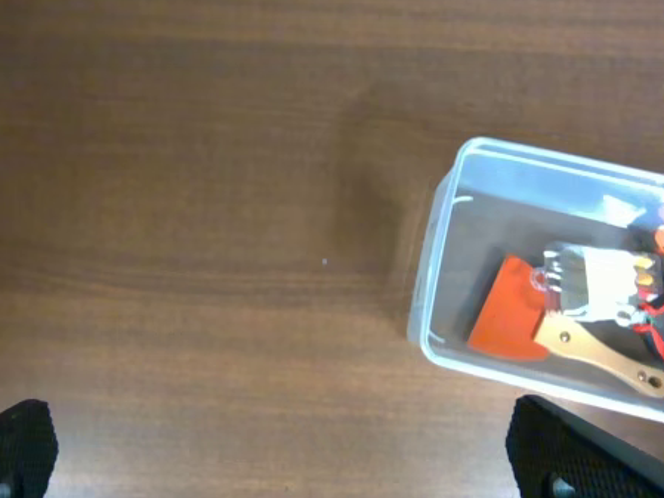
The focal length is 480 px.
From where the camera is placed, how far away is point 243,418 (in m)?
0.446

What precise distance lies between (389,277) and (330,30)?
266 mm

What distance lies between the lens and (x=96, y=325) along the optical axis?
44.6cm

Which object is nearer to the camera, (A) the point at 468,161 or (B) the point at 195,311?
(A) the point at 468,161

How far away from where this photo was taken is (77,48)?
19.07 inches

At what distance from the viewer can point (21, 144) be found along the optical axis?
18.30 inches

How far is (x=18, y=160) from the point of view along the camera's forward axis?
0.462 metres

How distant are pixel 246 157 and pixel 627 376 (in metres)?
0.414

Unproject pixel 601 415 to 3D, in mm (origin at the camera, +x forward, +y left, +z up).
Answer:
(475, -253, -158)

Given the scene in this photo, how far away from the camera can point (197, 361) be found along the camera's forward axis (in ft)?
1.475

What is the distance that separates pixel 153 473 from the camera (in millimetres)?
432

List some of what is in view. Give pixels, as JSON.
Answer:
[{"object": "container", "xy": [445, 268]}]

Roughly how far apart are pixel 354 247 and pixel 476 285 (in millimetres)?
125

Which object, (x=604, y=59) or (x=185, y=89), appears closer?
(x=185, y=89)

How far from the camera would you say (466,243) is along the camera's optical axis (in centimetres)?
48.6

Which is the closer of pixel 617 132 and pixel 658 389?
pixel 658 389

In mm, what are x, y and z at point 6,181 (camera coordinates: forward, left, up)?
(458, 332, 70)

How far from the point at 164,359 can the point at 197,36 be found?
13.22 inches
